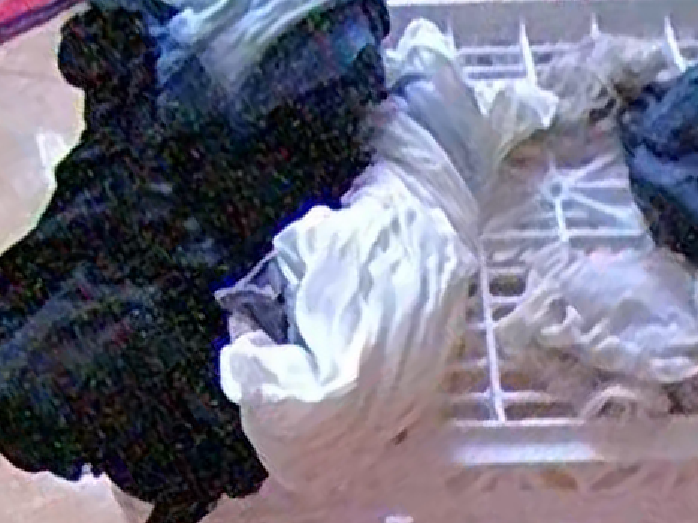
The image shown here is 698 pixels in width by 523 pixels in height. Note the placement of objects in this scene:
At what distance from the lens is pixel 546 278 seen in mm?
562

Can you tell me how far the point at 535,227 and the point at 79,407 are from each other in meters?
0.249

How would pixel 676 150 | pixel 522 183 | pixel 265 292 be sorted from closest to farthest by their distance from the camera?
pixel 265 292 < pixel 676 150 < pixel 522 183

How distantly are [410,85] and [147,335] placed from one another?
19.0 centimetres

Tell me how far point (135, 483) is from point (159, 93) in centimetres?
17.6

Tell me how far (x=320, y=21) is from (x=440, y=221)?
112mm

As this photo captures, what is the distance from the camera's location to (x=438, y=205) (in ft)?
1.831

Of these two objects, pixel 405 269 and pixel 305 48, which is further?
pixel 305 48

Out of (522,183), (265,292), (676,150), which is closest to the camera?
(265,292)

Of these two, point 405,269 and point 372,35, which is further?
point 372,35

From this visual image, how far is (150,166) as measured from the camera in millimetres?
554

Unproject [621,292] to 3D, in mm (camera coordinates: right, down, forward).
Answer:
(122, 14, 531)

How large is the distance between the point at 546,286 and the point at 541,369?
4.2cm

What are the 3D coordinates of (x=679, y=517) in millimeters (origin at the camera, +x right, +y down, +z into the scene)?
(167, 129, 583)

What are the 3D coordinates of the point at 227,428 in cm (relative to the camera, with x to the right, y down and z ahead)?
(-5.1, 7.1, 49.4)

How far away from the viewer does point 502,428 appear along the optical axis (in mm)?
515

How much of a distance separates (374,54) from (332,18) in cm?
4.2

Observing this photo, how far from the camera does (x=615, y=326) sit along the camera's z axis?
52.5cm

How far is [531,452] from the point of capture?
51.2cm

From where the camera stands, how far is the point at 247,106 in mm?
565

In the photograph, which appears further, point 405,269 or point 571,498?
point 571,498

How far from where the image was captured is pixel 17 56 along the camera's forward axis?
1150mm

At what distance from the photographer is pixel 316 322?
44.8 centimetres
